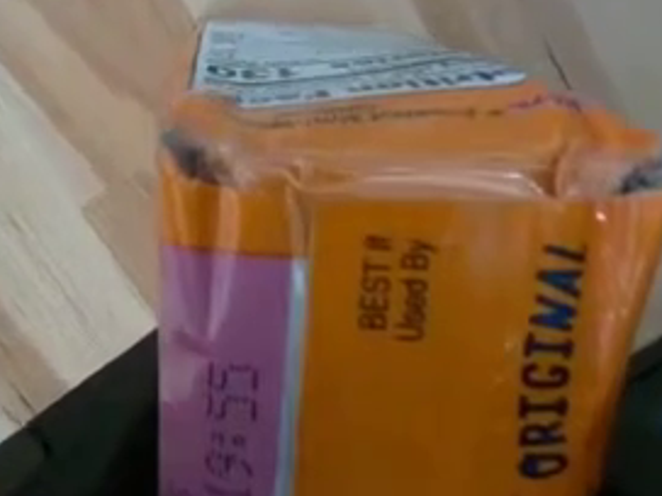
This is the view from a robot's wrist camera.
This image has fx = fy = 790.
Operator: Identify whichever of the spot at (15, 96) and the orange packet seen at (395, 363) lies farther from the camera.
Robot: spot at (15, 96)
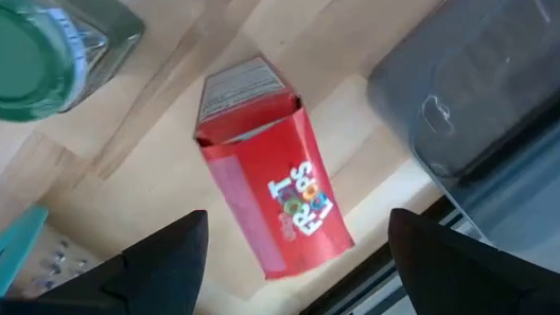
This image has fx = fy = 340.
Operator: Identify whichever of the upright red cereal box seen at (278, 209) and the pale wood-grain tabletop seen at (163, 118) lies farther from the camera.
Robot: pale wood-grain tabletop
